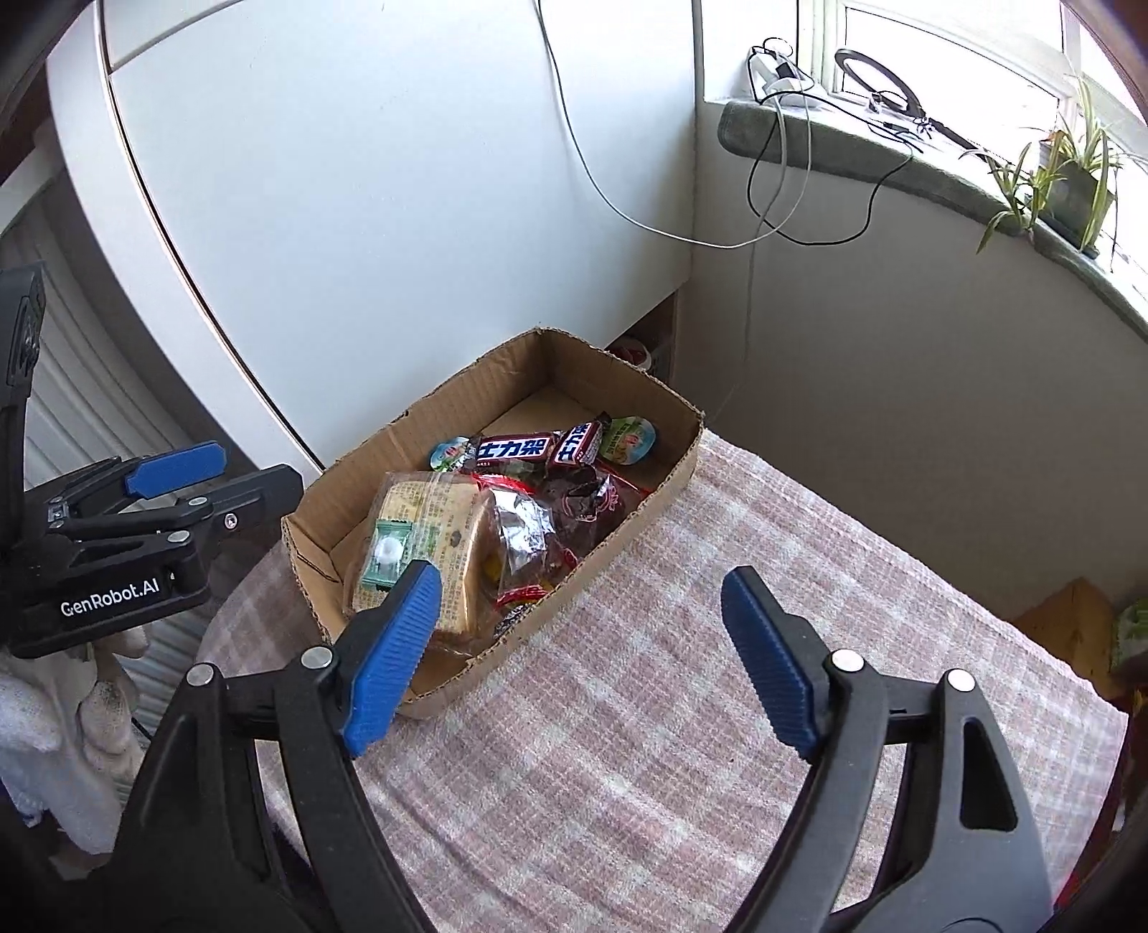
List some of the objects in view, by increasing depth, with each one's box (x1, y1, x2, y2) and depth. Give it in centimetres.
clear red snack package: [475, 475, 570, 618], 25.1 cm
packaged bread: [344, 472, 499, 652], 26.4 cm
brown chocolate bar: [474, 433, 555, 468], 32.1 cm
brown cardboard box: [283, 329, 703, 718], 37.9 cm

